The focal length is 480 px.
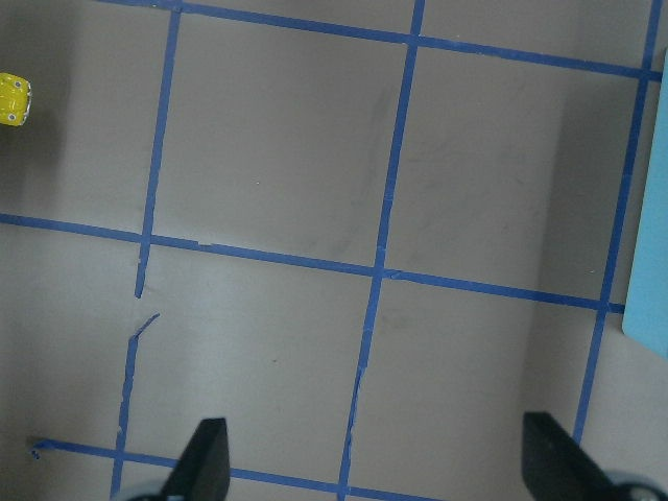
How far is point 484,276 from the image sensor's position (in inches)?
19.98

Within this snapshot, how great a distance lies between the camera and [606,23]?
1.597 ft

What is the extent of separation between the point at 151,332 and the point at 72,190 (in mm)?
171

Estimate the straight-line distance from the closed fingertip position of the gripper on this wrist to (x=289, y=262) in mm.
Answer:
359

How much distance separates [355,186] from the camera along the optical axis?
0.503 meters

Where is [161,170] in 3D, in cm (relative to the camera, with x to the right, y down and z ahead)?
(-18.7, -8.0, 50.5)

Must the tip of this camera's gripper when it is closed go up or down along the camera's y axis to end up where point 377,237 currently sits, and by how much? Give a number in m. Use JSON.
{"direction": "up", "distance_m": 0.070}

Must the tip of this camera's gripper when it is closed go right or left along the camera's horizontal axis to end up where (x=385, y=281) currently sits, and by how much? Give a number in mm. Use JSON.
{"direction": "right", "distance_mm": 37}

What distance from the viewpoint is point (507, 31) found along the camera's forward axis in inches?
19.26

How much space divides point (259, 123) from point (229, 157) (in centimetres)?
4.7

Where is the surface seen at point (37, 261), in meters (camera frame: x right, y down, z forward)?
(-0.324, 0.015, 0.513)

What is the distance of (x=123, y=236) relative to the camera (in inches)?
20.11

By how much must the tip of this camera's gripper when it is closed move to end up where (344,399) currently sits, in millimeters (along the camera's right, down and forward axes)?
(-6, 104, 360)

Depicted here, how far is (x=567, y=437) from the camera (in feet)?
0.419

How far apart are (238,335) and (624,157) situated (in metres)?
0.444

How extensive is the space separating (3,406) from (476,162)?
1.886ft

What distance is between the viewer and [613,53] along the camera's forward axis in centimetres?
48.9

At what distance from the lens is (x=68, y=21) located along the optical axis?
494 millimetres

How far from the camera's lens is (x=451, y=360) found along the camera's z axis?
0.515m

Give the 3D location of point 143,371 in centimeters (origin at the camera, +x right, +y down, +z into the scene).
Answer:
(-21.3, 13.4, 52.1)

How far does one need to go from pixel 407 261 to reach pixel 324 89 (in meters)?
0.198

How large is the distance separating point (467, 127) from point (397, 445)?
0.345 m
